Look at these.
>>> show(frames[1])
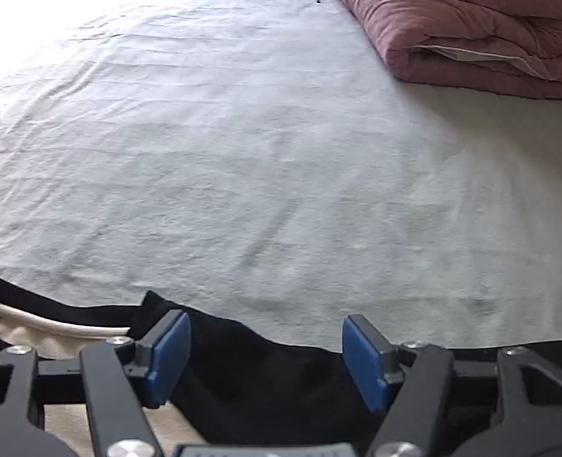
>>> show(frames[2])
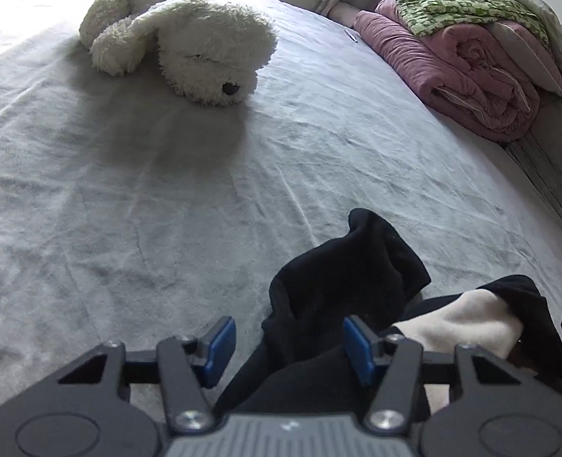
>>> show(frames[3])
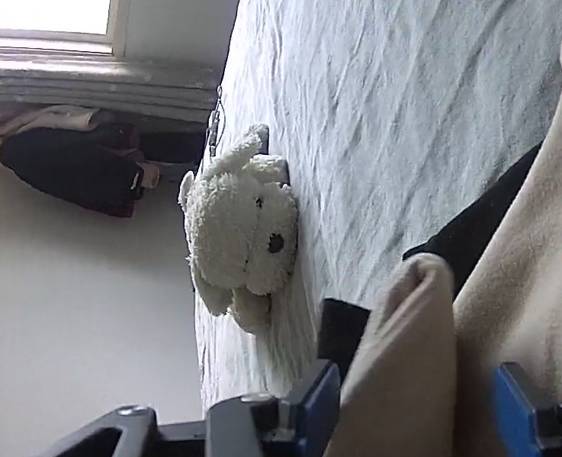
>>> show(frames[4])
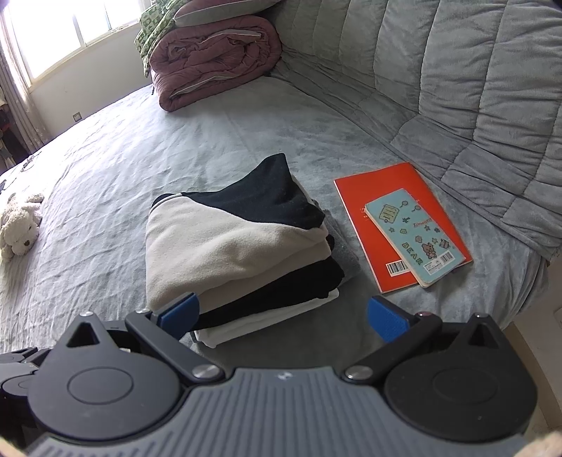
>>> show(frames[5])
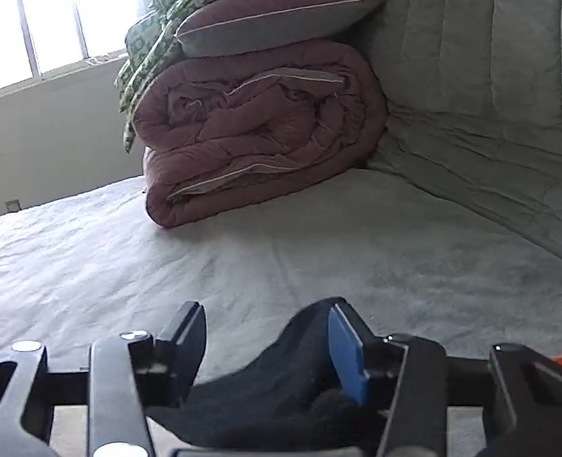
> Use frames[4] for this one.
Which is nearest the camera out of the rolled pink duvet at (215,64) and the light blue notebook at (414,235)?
The light blue notebook
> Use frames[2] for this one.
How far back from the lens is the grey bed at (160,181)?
22.9 cm
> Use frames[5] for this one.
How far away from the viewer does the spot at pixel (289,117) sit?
95.2 cm
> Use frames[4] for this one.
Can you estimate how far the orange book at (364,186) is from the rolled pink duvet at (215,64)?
75.9 cm
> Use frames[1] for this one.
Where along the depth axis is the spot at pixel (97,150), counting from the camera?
45.7 cm
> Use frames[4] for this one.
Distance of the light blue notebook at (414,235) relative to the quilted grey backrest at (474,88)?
27.9 cm
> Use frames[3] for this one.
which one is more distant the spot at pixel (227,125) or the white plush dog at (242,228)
The spot at pixel (227,125)
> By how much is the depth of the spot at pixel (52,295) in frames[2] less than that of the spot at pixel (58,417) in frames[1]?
10.3 cm
